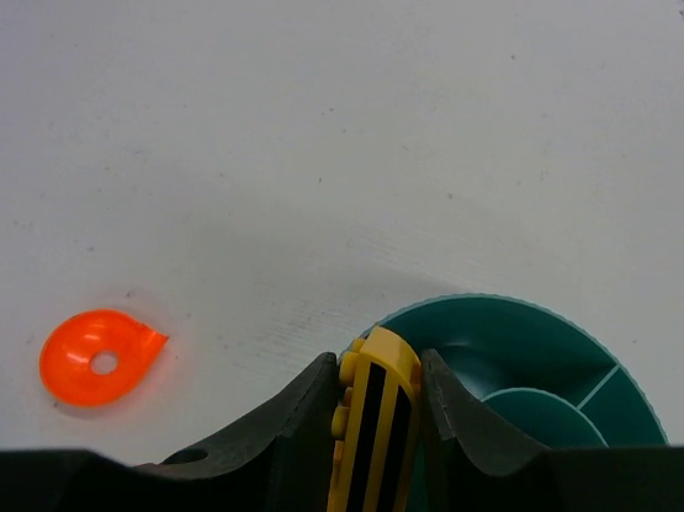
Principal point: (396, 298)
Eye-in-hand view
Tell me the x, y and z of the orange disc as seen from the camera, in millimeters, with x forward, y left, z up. (235, 148, -19)
